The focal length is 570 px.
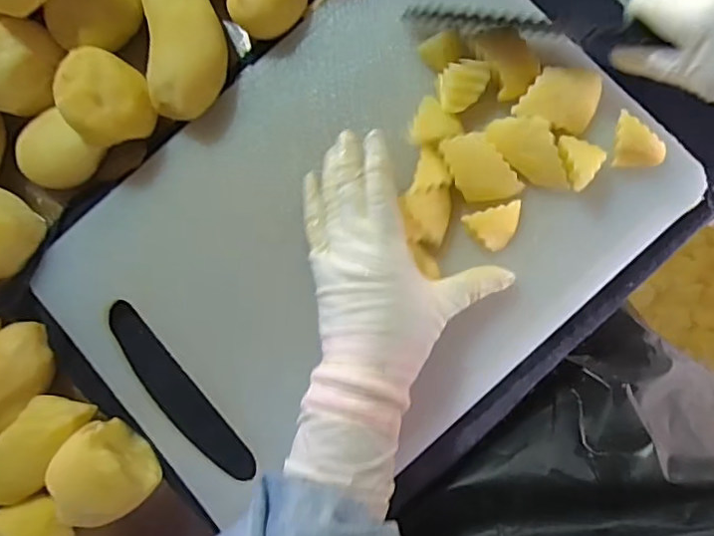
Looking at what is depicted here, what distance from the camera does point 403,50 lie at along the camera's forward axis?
1.270 ft

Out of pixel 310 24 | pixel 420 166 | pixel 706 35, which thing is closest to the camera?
pixel 706 35

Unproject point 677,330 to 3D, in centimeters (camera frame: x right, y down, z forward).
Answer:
(49.7, 9.5, 83.9)

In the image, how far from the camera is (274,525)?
11.78 inches

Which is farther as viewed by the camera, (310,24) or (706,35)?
(310,24)

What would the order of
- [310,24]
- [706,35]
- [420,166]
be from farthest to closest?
[310,24], [420,166], [706,35]

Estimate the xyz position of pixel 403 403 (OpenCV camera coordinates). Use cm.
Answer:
(2.9, 7.9, 33.4)

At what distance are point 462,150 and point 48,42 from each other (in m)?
0.298

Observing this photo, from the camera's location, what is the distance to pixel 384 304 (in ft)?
1.081

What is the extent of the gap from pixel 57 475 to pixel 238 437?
10.9cm

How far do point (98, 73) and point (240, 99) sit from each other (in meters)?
0.091

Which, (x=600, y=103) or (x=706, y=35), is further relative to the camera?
(x=600, y=103)

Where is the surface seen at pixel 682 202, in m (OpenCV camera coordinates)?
(0.213, -0.043, 0.352)

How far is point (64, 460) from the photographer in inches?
14.79

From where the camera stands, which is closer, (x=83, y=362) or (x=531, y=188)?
(x=531, y=188)

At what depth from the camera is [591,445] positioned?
36.7 cm

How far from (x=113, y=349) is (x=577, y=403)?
1.073 feet

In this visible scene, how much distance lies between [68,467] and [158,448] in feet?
0.179

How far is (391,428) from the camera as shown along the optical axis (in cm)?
32.6

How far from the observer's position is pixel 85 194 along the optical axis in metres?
0.431

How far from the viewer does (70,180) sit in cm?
41.9

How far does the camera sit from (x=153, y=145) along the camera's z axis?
1.379 feet

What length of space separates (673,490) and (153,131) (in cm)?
42.3
